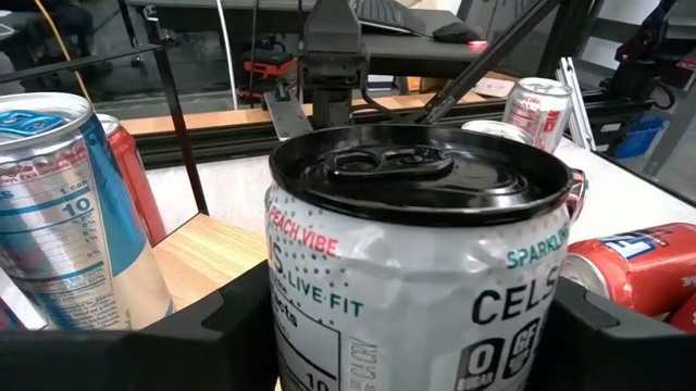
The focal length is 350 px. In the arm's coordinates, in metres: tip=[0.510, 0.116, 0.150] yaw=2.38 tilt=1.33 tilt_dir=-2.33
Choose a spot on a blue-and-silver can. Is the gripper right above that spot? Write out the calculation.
Blue-and-silver can: at (60, 206)
Spot straight below the gripper: (383, 260)
Offset right in the picture ≈ -0.119 m
Offset up in the picture ≈ 0.025 m
Picture right, in the arm's axes = (cos(yaw), sin(yaw)) = (cos(2.38), sin(2.38)) = (-0.724, 0.690)
Picture up, in the arm's axes = (-sin(yaw), cos(yaw)) = (-0.690, -0.724)
Move = offset right · picture right + offset up · picture up = -0.119 · (-0.724, 0.690) + 0.025 · (-0.690, -0.724) = (0.069, -0.100) m
Goal = tip + move = (0.510, 0.116) + (0.069, -0.100) = (0.579, 0.016) m
Length of the move = √(0.069² + (-0.100)²) = 0.121 m
Lined up (within 0.02 m)? 0.121 ≥ 0.02, so no
